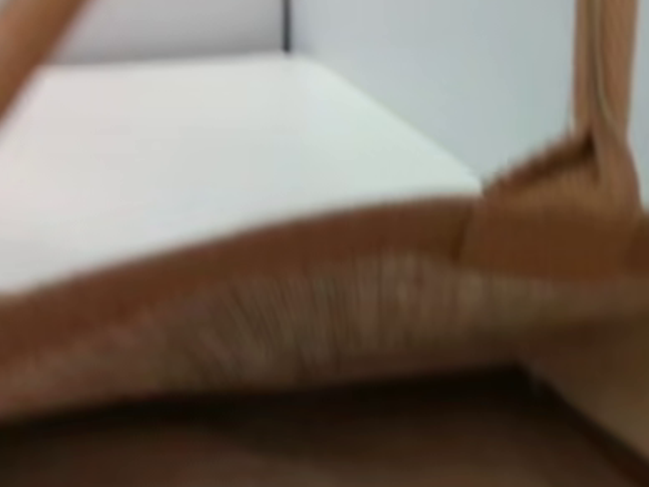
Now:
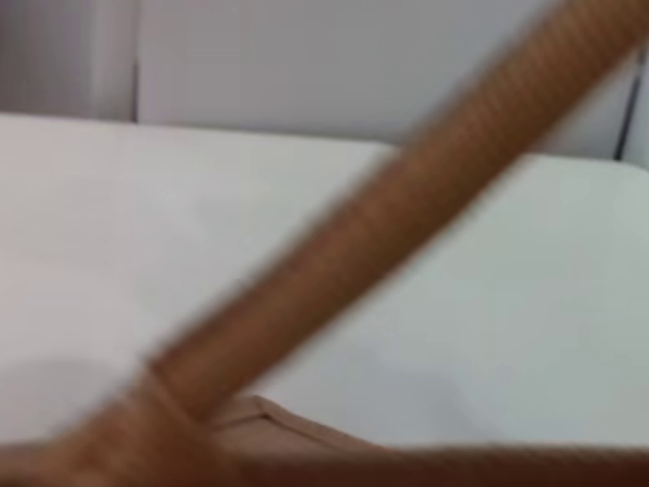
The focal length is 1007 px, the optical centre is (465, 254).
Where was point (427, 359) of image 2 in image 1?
[95, 260]
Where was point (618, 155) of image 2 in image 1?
[286, 48]
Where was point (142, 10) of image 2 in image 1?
out of view
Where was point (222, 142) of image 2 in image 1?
out of view
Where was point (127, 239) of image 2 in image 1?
out of view
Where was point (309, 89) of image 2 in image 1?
out of view
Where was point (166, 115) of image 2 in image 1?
out of view
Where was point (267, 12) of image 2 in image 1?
out of view
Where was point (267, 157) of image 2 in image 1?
out of view
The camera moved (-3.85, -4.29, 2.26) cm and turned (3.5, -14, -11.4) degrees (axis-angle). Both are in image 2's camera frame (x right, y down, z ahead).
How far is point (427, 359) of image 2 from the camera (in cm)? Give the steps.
Match in image 1: (95, 260)
Lens distortion: small
Without the rotation = (95, 260) rotated by (-3.5, 14, 11.4) degrees = (354, 274)
Parallax in y = 274 - 359 = -85 px
Pixels from centre = 274 - 254 = 20 px
Depth = (focal length * move down - pixels from centre * move ahead) / parallax = (1007 * (-4.29) - 20 * 2.26) / (-85) = (-4320.03 - 45.2) / (-85) = -4365.23 / (-85) = 51.4 cm
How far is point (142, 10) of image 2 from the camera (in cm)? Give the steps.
Match in image 1: out of view, so can't triangulate
Depth by eye ~ 72.9 cm
